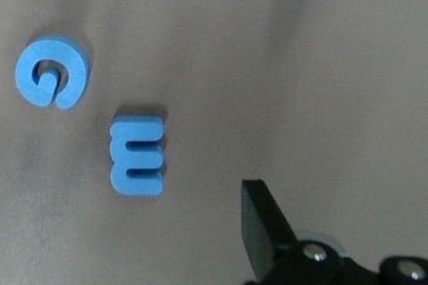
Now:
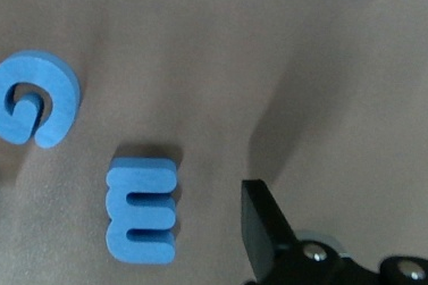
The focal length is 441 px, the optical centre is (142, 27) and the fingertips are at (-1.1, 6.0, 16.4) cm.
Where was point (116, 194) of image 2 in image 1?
[117, 142]
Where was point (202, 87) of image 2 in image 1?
[182, 62]
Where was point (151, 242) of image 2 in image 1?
[145, 179]
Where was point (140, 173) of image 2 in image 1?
[135, 126]
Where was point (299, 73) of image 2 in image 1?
[254, 50]
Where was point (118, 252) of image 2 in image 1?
[120, 187]
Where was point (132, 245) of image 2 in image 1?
[130, 181]
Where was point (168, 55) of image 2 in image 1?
[155, 37]
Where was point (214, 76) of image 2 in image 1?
[190, 53]
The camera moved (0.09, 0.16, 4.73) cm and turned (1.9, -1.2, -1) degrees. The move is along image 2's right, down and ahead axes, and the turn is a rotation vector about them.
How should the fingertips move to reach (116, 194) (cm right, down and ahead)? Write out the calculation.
Match in image 1: (117, 142)
Lens distortion: small
Without the rotation = (117, 142) rotated by (-1.9, 1.2, 1) degrees = (124, 157)
Disparity in y = 157 − 194 = -37 px
Pixels from centre = 157 − 27 = 130 px
Depth = (focal length × move down − pixels from centre × move ahead) ÷ disparity = (441 × 0.16 − 130 × 4.73) ÷ (-37) = (70.56 − 614.9) ÷ (-37) = -544.34 ÷ (-37) = 14.7 cm
Right of the camera = (x − centre x) × depth ÷ focal length = (116 − 142) × 14.7 ÷ 441 = -0.9 cm
Down from the camera = (y − centre y) × depth ÷ focal length = (194 − 27) × 14.7 ÷ 441 = 5.6 cm
From the fingertips = (right, down, depth) − fingertips = (-0.9, 5.6, 14.7) − (-1.1, 6.0, 16.4) = (0.2, -0.4, -1.7) cm
Would the fingertips close on that exact spot? yes
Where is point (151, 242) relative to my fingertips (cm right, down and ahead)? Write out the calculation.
Match in image 1: (145, 179)
Lens distortion: small
Without the rotation = (145, 179) rotated by (-1.9, 1.2, 1) degrees = (152, 196)
Disparity in y = 196 − 242 = -46 px
Pixels from centre = 196 − 27 = 169 px
Depth = (focal length × move down − pixels from centre × move ahead) ÷ disparity = (441 × 0.16 − 169 × 4.73) ÷ (-46) = (70.56 − 799.37) ÷ (-46) = -728.81 ÷ (-46) = 15.8 cm
Right of the camera = (x − centre x) × depth ÷ focal length = (151 − 142) × 15.8 ÷ 441 = 0.3 cm
Down from the camera = (y − centre y) × depth ÷ focal length = (242 − 27) × 15.8 ÷ 441 = 7.7 cm
From the fingertips = (right, down, depth) − fingertips = (0.3, 7.7, 15.8) − (-1.1, 6.0, 16.4) = (1.4, 1.7, -0.6) cm
Would the fingertips close on that exact spot? maybe
